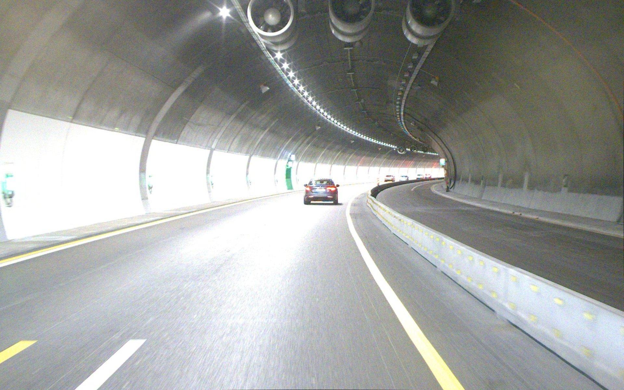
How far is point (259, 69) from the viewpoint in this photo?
54.1m

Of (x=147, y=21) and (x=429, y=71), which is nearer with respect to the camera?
(x=147, y=21)

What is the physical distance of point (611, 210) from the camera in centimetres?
3703

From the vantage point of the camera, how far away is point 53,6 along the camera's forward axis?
23278 mm

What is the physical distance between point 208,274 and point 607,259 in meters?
7.73

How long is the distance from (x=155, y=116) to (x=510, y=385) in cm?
3485

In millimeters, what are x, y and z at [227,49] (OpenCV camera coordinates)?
(-3242, -5499, 43551)

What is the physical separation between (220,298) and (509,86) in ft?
125

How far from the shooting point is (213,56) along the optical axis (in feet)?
140

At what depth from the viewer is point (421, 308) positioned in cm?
1278

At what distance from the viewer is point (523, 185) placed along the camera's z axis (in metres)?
57.8

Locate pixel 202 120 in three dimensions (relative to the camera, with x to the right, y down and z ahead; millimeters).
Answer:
(-5105, -3323, 53024)

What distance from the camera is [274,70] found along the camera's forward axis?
57520 millimetres

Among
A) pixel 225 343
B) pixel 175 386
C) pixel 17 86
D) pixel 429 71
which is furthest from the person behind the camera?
pixel 429 71

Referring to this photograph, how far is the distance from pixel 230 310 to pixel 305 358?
3.41m

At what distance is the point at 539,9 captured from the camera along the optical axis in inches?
1339

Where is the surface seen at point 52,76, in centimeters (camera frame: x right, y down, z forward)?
(-620, -273, 2680)

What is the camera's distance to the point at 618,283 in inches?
629

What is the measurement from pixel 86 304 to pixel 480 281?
4926mm

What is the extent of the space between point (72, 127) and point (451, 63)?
28.8 m

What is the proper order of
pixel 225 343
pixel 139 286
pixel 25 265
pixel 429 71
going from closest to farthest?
pixel 225 343
pixel 139 286
pixel 25 265
pixel 429 71

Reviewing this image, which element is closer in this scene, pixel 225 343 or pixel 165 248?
pixel 225 343

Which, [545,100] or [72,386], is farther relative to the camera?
[545,100]
